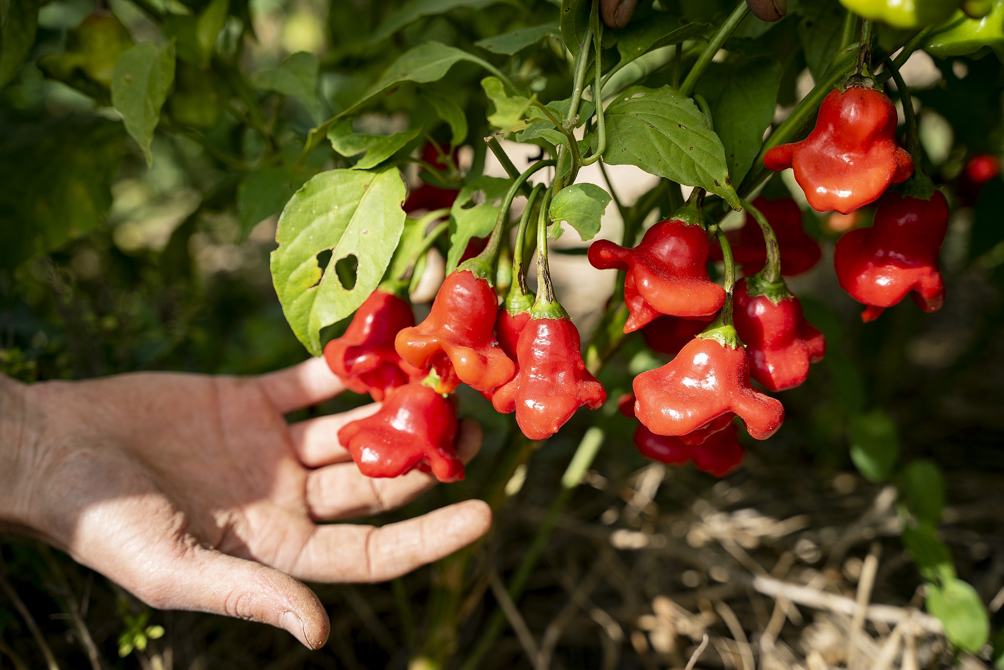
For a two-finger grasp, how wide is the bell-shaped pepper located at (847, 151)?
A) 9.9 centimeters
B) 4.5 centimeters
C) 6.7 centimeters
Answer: B
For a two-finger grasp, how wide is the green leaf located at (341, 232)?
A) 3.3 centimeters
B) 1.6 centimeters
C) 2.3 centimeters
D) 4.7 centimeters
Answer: D
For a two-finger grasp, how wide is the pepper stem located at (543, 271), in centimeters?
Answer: 0.5 centimeters.
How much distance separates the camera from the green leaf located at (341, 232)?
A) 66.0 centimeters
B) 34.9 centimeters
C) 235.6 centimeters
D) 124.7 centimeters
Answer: B
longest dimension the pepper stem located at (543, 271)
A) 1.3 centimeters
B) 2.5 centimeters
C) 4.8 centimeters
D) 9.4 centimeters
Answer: C
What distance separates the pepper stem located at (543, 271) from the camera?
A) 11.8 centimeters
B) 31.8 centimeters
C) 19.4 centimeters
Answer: B
